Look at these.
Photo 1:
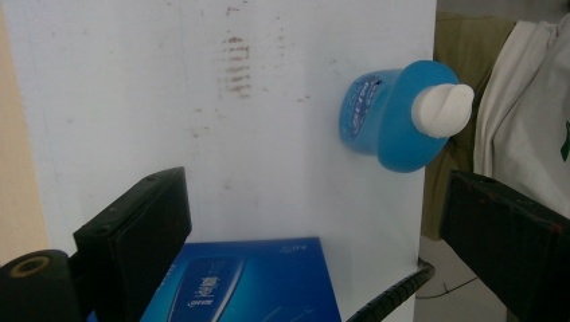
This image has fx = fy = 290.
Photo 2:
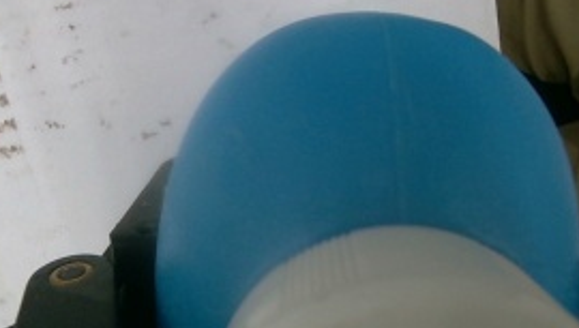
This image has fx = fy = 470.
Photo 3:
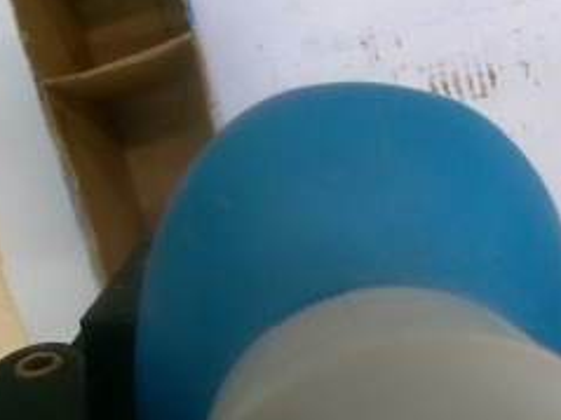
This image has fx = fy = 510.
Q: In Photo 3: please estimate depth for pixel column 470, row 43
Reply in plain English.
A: 48.7 cm or so.
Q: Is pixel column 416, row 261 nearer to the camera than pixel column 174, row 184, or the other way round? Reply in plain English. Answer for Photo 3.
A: Pixel column 416, row 261 is in front.
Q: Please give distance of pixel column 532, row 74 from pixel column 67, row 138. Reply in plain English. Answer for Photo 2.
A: Around 35.1 cm, point to point.
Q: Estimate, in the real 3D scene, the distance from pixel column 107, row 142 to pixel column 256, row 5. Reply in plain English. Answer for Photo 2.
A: The distance is about 9.4 cm.
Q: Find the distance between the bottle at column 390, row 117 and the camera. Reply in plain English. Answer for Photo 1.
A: Looks like 20.9 cm.
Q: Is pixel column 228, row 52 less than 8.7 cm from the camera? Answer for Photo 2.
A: No
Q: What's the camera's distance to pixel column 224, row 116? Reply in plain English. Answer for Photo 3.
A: I'd say 47.9 cm.
